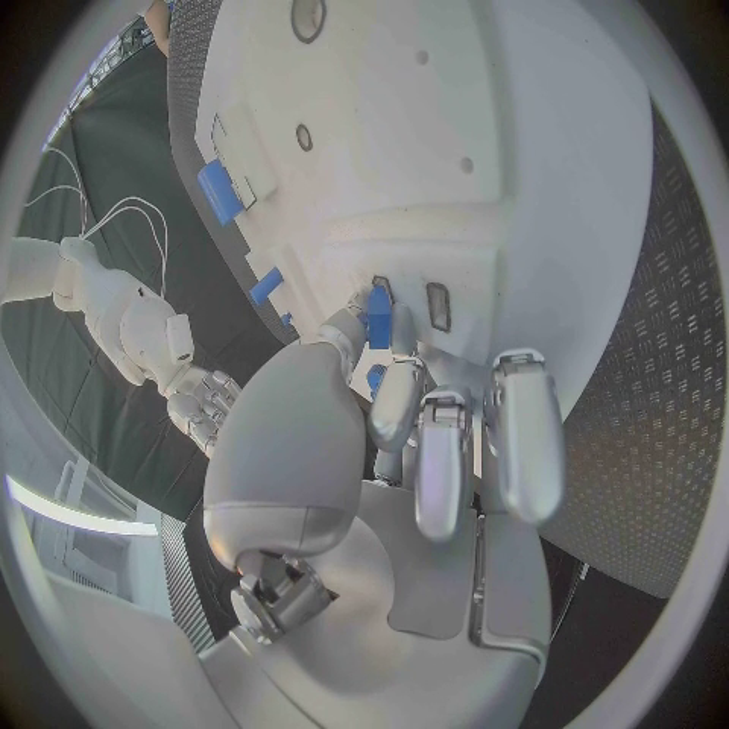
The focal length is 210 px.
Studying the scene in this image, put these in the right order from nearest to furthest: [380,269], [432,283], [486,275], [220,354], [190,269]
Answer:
[486,275] → [432,283] → [380,269] → [190,269] → [220,354]

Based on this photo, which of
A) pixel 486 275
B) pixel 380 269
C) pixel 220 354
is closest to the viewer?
pixel 486 275

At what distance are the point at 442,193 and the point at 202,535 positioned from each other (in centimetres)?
148.7

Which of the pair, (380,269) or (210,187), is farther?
(210,187)

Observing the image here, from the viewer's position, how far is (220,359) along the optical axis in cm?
84.1

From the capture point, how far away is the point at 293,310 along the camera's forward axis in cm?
25.7

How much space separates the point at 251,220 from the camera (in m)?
0.209

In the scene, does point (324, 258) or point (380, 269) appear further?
point (324, 258)

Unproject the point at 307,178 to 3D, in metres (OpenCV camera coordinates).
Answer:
(-0.037, -0.092, 0.101)

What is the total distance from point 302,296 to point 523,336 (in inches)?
7.89

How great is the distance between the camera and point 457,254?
2.93 inches

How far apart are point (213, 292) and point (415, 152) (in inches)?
39.22

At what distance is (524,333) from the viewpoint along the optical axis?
0.077 meters

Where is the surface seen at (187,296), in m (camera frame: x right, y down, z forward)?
(-0.787, -0.250, 0.674)

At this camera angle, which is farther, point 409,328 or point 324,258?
point 324,258

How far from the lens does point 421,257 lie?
88 millimetres

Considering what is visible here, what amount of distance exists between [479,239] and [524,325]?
0.037 meters

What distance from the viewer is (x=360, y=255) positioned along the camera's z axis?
11.8 centimetres

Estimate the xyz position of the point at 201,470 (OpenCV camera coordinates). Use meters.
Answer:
(-1.005, 0.491, 0.943)

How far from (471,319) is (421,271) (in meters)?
0.030

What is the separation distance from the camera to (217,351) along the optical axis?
82.3cm

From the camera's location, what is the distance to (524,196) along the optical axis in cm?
4.7

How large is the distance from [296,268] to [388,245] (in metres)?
0.128
